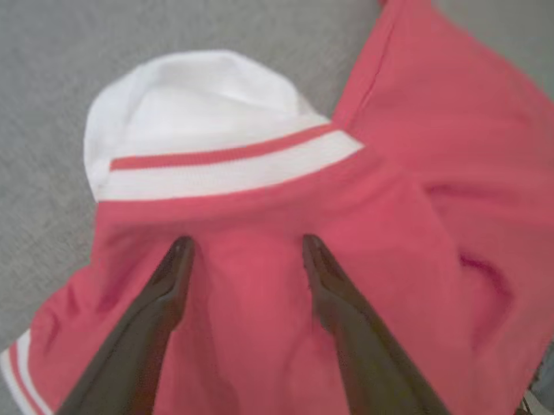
Taking depth into account, point (464, 71) and point (138, 40) are 17 cm apart.
The z-distance from the camera to point (469, 121) is 16 cm.
From where the picture was taken, point (138, 40) is about 12 cm away.
